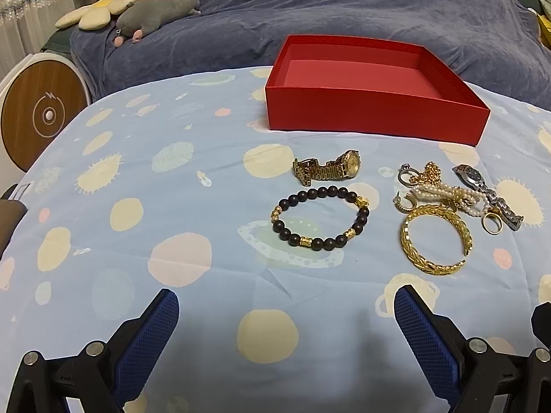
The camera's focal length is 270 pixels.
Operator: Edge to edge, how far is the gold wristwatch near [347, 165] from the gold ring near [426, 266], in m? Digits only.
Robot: 0.06
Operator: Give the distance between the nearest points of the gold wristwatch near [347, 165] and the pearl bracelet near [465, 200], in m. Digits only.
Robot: 0.05
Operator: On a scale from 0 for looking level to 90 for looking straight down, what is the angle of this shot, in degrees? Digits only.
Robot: 48
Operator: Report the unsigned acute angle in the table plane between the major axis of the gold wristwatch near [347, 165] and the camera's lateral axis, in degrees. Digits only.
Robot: 1
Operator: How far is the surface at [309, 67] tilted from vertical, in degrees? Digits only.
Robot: 88
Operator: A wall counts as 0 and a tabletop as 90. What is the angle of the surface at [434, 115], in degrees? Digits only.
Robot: 0
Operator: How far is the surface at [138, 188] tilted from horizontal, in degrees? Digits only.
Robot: 0
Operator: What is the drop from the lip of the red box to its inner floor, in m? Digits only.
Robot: 0.05
